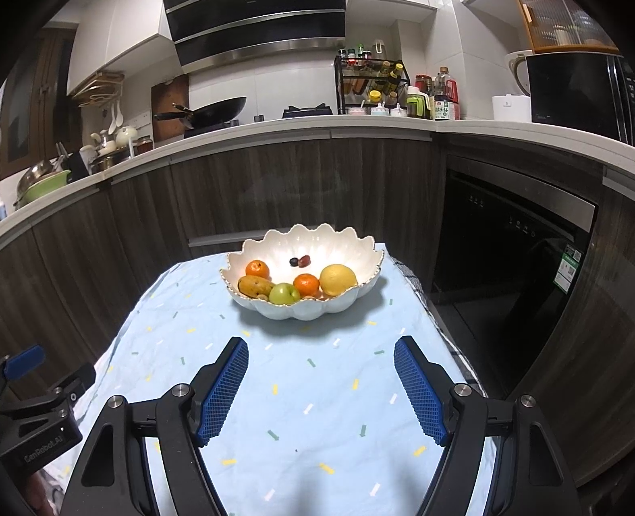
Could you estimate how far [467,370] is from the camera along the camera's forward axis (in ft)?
0.835

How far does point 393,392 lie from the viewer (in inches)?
9.68

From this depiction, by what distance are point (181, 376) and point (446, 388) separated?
33.5 centimetres

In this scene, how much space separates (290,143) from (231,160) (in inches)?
8.07

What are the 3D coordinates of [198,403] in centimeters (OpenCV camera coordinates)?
(-4.0, 4.8, 6.6)

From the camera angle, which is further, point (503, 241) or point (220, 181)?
point (220, 181)

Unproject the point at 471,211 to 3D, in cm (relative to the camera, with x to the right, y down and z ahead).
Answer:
(45.3, -14.5, 62.4)

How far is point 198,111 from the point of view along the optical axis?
0.814 meters

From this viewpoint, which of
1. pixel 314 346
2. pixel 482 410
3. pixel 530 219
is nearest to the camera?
pixel 482 410

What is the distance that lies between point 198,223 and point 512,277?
3.334 ft

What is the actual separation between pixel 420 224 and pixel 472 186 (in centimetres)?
30.0

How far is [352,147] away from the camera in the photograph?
755 mm

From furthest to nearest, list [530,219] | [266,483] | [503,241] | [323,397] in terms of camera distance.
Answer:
[503,241], [530,219], [323,397], [266,483]

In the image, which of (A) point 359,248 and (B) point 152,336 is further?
(A) point 359,248

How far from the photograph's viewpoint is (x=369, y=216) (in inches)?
34.10

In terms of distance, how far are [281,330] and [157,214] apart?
802mm

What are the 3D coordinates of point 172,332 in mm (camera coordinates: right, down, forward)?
(-248, 123, 357)

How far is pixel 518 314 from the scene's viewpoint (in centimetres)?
43.6

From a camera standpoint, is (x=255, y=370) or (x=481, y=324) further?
(x=481, y=324)

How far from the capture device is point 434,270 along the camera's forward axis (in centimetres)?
92.6

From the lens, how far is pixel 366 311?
0.381 meters

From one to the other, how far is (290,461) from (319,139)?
80.8cm

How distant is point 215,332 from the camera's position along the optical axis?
14.21 inches
